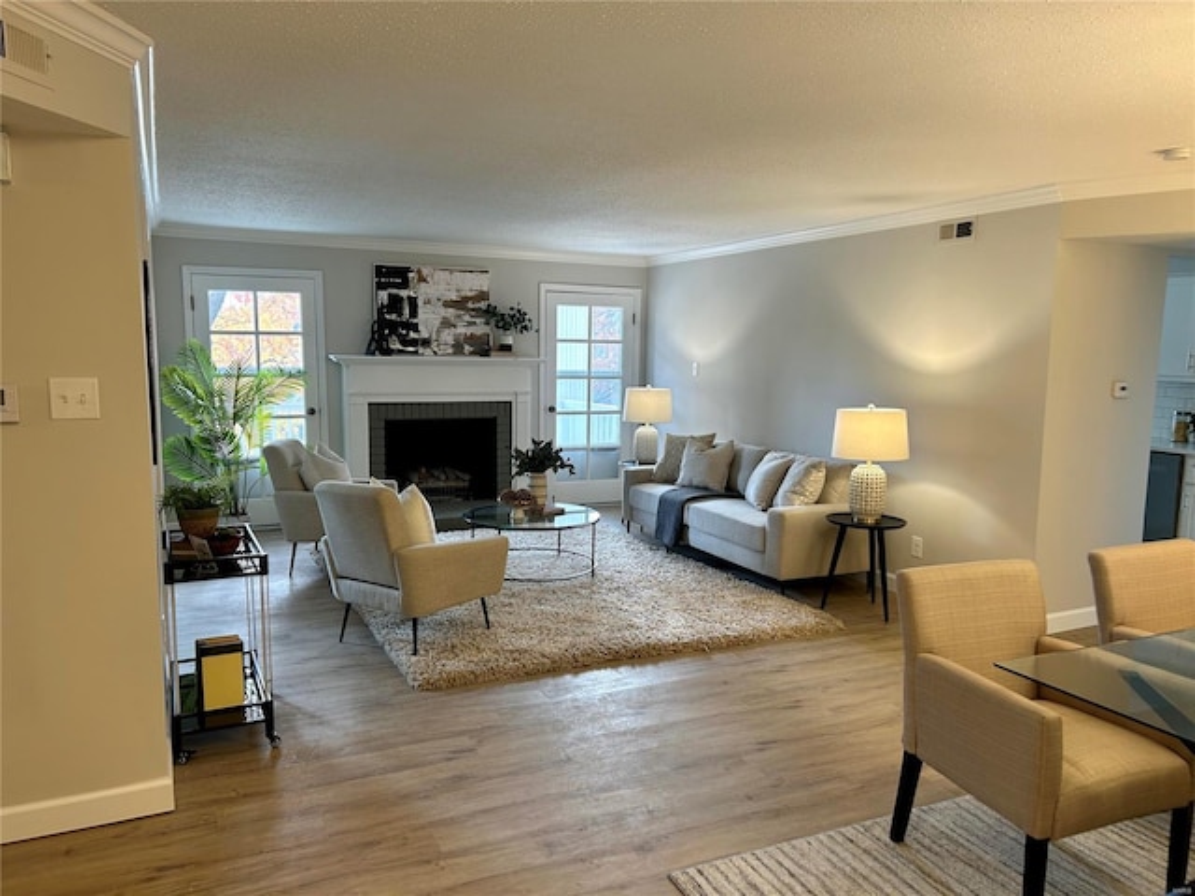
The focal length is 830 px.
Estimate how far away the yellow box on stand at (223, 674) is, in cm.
304.7
